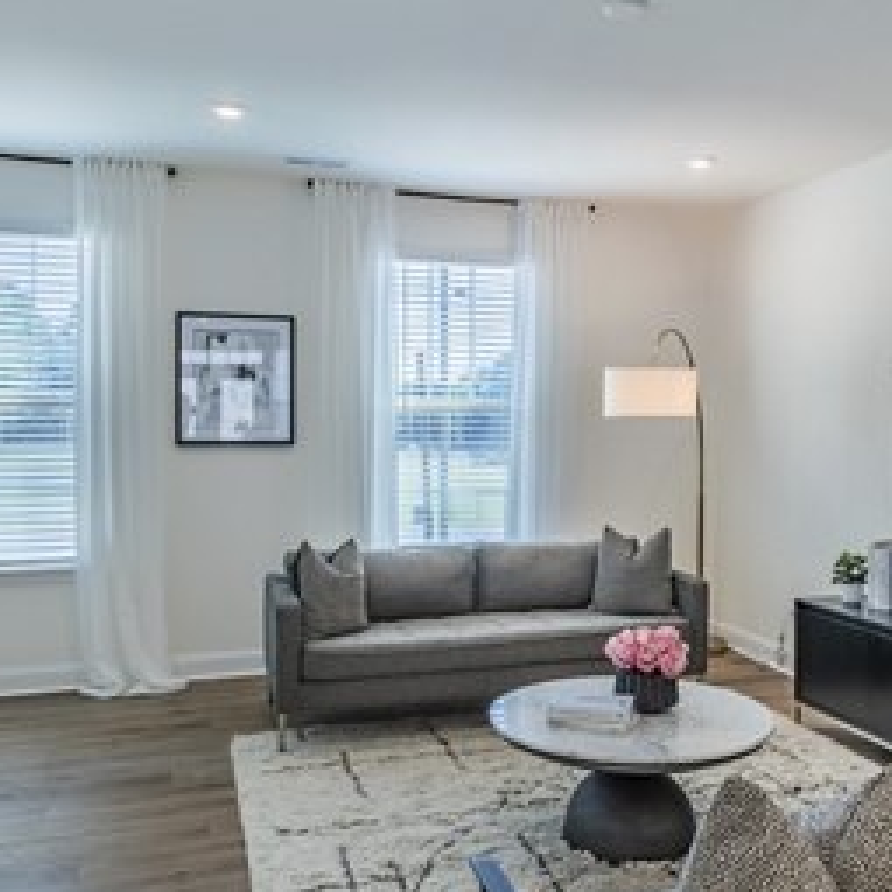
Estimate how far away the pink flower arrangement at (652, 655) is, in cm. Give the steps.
Opposite edges: (604, 643), (689, 655)
Real size ~ 29.4 cm
Size in the image = sqrt((689 - 604)**2 + (655 - 643)**2) = 86 px
Focal length ~ 1000 px
Distance from the camera = focal length * real size / size in the image = 1000 * 29.4 / 86 = 341.9 cm
